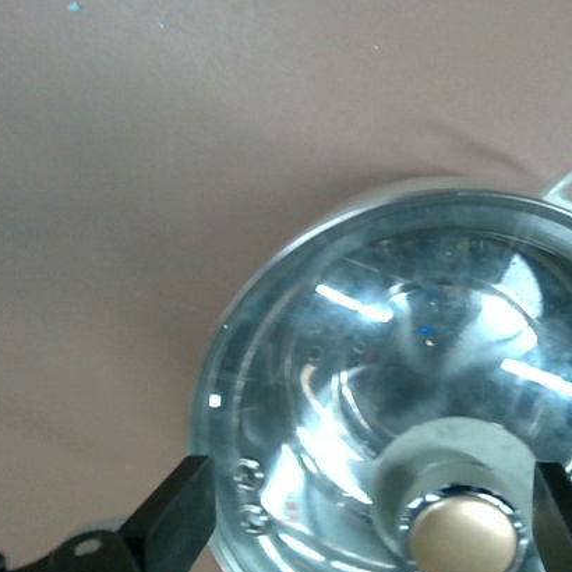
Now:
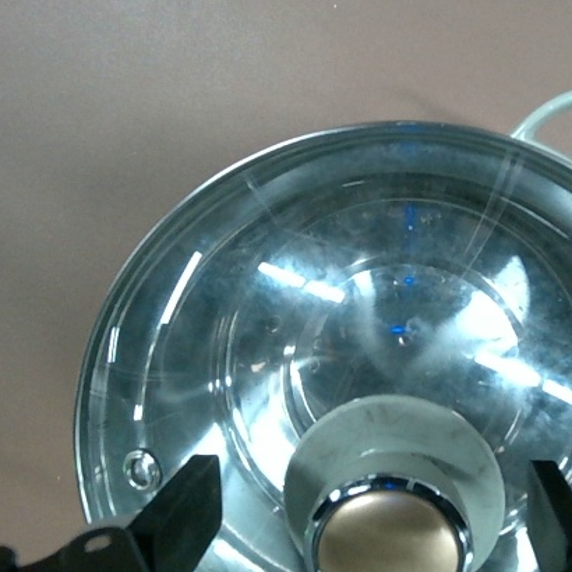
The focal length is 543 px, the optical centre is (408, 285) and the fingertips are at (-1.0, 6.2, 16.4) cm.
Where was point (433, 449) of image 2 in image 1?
[490, 460]
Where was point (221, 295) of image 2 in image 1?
[289, 320]
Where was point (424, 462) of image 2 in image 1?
[484, 471]
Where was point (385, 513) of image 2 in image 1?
[458, 512]
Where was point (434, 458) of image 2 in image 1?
[491, 467]
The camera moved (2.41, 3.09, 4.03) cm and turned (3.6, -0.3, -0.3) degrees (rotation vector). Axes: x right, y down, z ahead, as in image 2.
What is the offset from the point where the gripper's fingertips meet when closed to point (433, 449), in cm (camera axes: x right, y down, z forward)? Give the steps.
In image 1: (490, 460)
Lens distortion: small
Corrected for the turn = (490, 460) rotated by (-3.6, 0.3, 0.3) degrees = (494, 499)
Parallax in x = 494 - 433 = 61 px
Pixels from centre = 494 - 408 = 86 px
Depth = (focal length * move right - pixels from centre * move ahead) / parallax = (543 * 2.41 - 86 * 4.03) / 61 = (1308.63 - 346.58) / 61 = 962.05 / 61 = 15.8 cm
Right of the camera = (x - centre x) * depth / focal length = (433 - 408) * 15.8 / 543 = 0.7 cm
Down from the camera = (y - centre y) * depth / focal length = (449 - 285) * 15.8 / 543 = 4.8 cm
Offset = (right, down, depth) - fingertips = (0.7, 4.8, 15.8) - (-1.0, 6.2, 16.4) = (1.7, -1.4, -0.6) cm
Is that point where the fingertips would close? maybe
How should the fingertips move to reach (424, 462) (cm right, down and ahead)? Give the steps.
In image 1: (484, 471)
Lens distortion: small
Corrected for the turn = (484, 471) rotated by (-3.6, 0.3, 0.3) degrees = (488, 511)
Parallax in x = 488 - 424 = 64 px
Pixels from centre = 488 - 408 = 80 px
Depth = (focal length * move right - pixels from centre * move ahead) / parallax = (543 * 2.41 - 80 * 4.03) / 64 = (1308.63 - 322.4) / 64 = 986.23 / 64 = 15.4 cm
Right of the camera = (x - centre x) * depth / focal length = (424 - 408) * 15.4 / 543 = 0.5 cm
Down from the camera = (y - centre y) * depth / focal length = (462 - 285) * 15.4 / 543 = 5.0 cm
Offset = (right, down, depth) - fingertips = (0.5, 5.0, 15.4) - (-1.0, 6.2, 16.4) = (1.5, -1.2, -1.0) cm
Is that point where the fingertips would close? maybe
